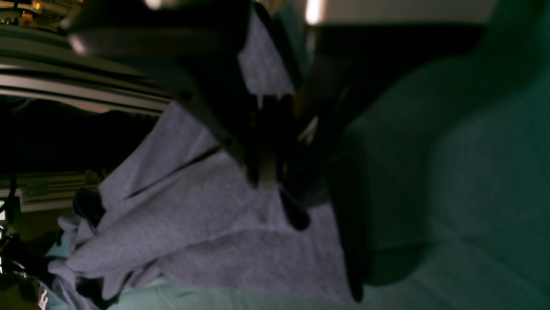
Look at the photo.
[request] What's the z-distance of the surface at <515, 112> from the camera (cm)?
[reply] about 9.7 centimetres
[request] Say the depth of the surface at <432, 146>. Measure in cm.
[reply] about 11.6 centimetres
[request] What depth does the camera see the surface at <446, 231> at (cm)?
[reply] about 11.3 centimetres
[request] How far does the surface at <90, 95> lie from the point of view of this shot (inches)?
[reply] about 12.3 inches
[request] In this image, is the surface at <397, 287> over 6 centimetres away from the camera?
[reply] yes
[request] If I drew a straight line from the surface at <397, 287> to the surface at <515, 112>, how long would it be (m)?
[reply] about 0.101 metres
